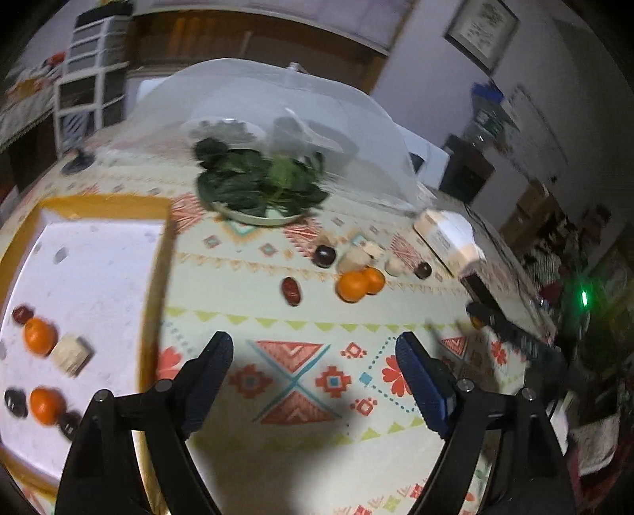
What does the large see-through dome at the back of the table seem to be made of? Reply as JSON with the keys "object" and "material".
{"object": "see-through dome", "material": "thin mesh or netting"}

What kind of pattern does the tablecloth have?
It has colourful geometric shapes, such as triangles and diamonds, along with red flower-like motifs on a pale background.

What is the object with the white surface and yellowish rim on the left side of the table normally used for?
It looks like a tray, which is normally used for holding or carrying items.

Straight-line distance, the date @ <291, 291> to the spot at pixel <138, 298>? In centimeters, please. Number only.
16.1

